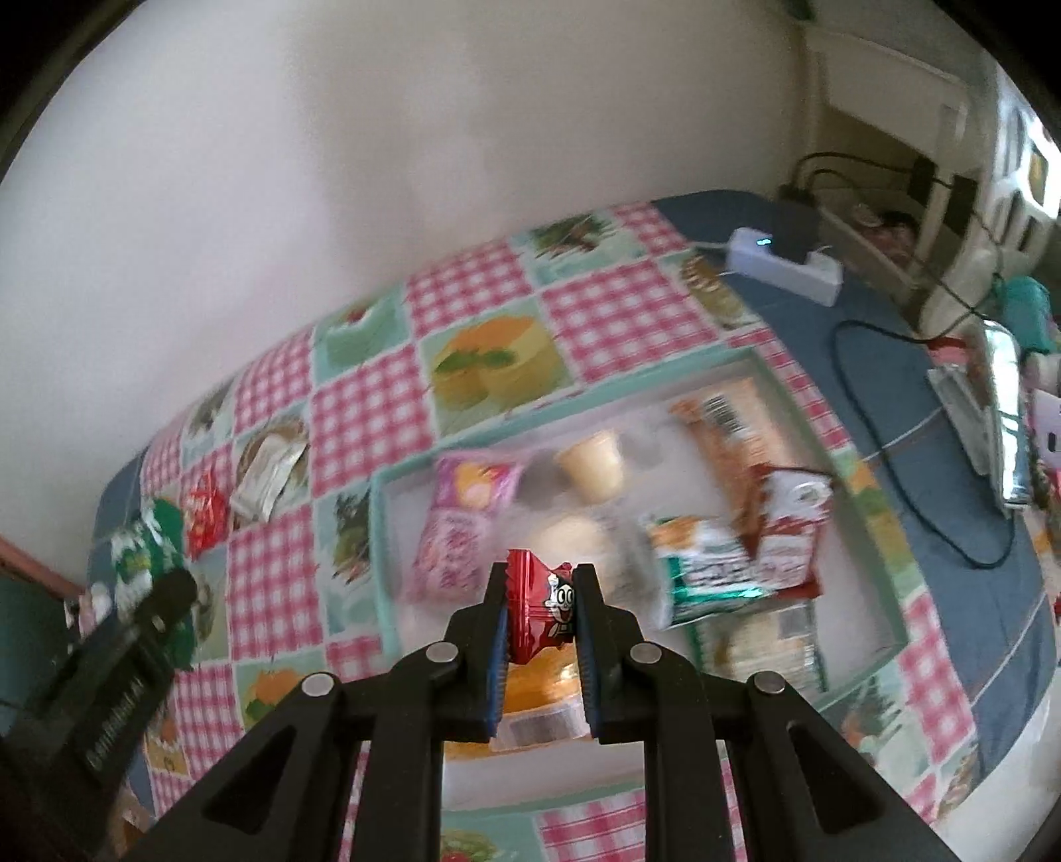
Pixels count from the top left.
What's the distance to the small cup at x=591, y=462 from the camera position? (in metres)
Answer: 0.234 m.
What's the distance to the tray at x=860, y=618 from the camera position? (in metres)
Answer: 0.180 m.
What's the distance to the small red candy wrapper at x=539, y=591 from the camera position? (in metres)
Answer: 0.099 m.
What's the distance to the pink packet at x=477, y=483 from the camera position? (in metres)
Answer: 0.240 m.
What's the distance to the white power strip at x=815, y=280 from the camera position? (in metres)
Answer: 0.282 m.
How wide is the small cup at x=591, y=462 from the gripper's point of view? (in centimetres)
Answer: 3.2 cm.
